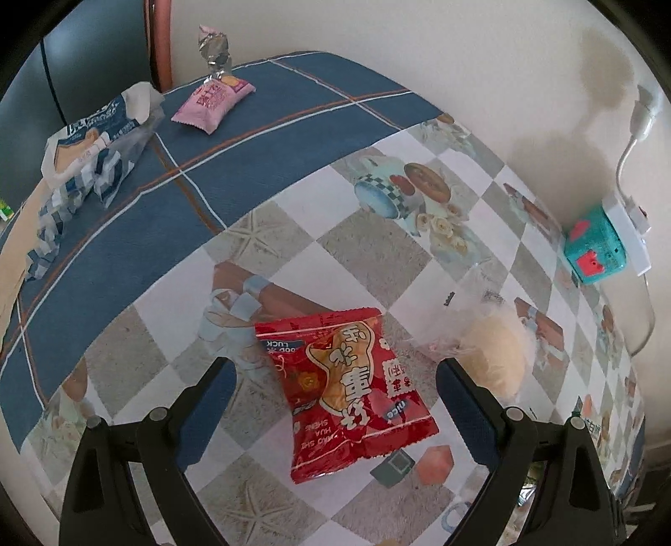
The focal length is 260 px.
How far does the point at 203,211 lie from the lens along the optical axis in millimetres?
165

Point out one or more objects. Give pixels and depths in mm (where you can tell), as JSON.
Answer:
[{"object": "red peanut packet", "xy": [344, 388], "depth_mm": 101}, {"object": "desk", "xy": [377, 261], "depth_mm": 177}, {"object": "blue-and-white bag", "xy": [90, 140]}, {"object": "pink packet", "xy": [211, 103], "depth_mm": 178}]

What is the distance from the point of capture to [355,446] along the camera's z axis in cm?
9.7

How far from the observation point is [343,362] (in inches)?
4.26

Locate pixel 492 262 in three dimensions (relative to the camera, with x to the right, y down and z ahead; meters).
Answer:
(0.145, -0.024, 0.204)

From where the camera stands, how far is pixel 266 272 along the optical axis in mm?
159

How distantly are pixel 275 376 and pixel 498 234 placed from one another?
0.24 meters

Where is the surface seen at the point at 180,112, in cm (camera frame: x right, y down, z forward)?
(-14.7, -16.7, 16.9)

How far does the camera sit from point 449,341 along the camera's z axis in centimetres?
14.2

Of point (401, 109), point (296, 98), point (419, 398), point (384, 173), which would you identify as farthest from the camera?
point (401, 109)

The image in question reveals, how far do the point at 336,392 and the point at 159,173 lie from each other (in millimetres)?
221

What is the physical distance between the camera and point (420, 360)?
15.7cm

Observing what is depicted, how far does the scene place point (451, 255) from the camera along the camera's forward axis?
0.638 feet

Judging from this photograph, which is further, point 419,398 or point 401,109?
point 401,109

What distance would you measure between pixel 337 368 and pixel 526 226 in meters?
0.29

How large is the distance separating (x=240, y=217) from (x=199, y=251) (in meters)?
0.04

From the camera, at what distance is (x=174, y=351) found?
128mm

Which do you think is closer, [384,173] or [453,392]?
[453,392]
